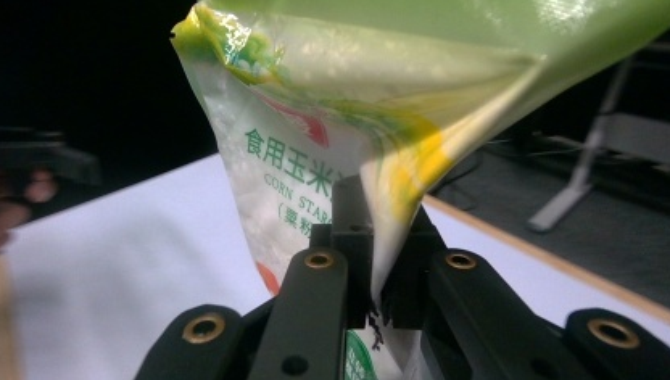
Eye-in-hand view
The white pouch near <332, 158> lies at roughly 112 mm from the camera.
The spot at <630, 231> lies at roughly 1402 mm from the camera.
The spot at <321, 293> lies at roughly 61 mm from the camera.
The spot at <24, 327> lies at roughly 390 mm from the camera.
The spot at <458, 184> lies at roughly 1721 mm from the camera.
The spot at <221, 256> lies at roughly 469 mm from the camera.
